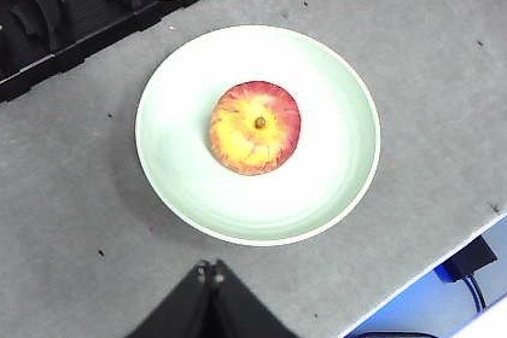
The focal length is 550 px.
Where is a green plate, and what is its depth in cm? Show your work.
Location: (280, 207)
Opposite edges: (143, 97), (373, 174)
Apparent size = sqrt((373 - 143)**2 + (174 - 97)**2) = 243 px
True size ~ 19.8 cm
Depth = focal length * true size / apparent size = 550 * 19.8 / 243 = 44.8 cm
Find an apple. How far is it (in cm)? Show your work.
Location: (256, 116)
Opposite edges: (254, 81), (254, 174)
Apparent size = 174 - 81 = 93 px
True size ~ 7.0 cm
Depth = focal length * true size / apparent size = 550 * 7.0 / 93 = 41.4 cm
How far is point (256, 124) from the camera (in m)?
0.40
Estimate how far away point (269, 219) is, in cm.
43.6
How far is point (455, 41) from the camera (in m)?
0.51
